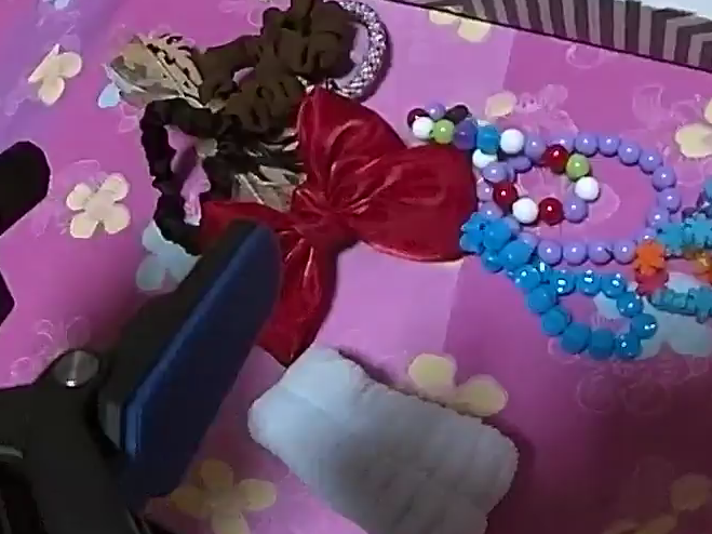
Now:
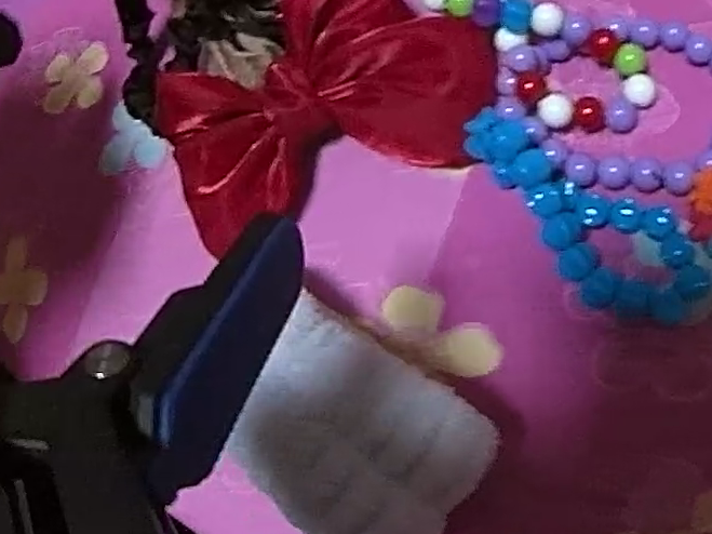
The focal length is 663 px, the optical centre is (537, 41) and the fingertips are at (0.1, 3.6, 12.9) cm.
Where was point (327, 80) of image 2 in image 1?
[343, 200]
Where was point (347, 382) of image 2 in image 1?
[404, 423]
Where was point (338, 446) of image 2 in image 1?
[405, 469]
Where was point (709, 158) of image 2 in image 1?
[645, 233]
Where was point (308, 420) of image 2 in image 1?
[380, 453]
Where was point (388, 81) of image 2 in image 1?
[391, 197]
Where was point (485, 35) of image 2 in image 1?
[464, 156]
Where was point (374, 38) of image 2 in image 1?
[377, 165]
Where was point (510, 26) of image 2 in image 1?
[484, 148]
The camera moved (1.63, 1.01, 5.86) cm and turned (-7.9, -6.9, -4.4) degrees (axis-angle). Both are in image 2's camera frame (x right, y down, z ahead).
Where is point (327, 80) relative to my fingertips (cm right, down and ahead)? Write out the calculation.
In image 1: (343, 200)
Lens distortion: small
With the camera's turn undone = (343, 200) rotated by (7.9, 6.9, 4.4) degrees = (423, 91)
Disparity in x = 423 - 327 = 96 px
Pixels from centre = 423 - 537 = -114 px
Depth = (focal length * move right - pixels from centre * move ahead) / disparity = (663 * 1.63 - (-114) * 5.86) / 96 = (1080.69 - (-668.04)) / 96 = 1748.73 / 96 = 18.2 cm
Right of the camera: about -6.0 cm
Down from the camera: about 1.1 cm
Offset = (right, down, depth) - fingertips = (-6.0, 1.1, 18.2) - (0.1, 3.6, 12.9) = (-6.1, -2.5, 5.3) cm
Is that point where the fingertips would close? no
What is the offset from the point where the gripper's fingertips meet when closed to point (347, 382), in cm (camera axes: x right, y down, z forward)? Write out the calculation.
In image 1: (404, 423)
Lens distortion: noticeable, but triangulation still works here
With the camera's turn undone = (404, 423) rotated by (7.9, 6.9, 4.4) degrees = (468, 297)
Disparity in x = 468 - 347 = 121 px
Pixels from centre = 468 - 537 = -69 px
Depth = (focal length * move right - pixels from centre * move ahead) / disparity = (663 * 1.63 - (-69) * 5.86) / 121 = (1080.69 - (-404.34)) / 121 = 1485.03 / 121 = 12.3 cm
Right of the camera: about -4.0 cm
Down from the camera: about 7.3 cm
Offset = (right, down, depth) - fingertips = (-4.0, 7.3, 12.3) - (0.1, 3.6, 12.9) = (-4.1, 3.7, -0.6) cm
Is that point where the fingertips would close? no
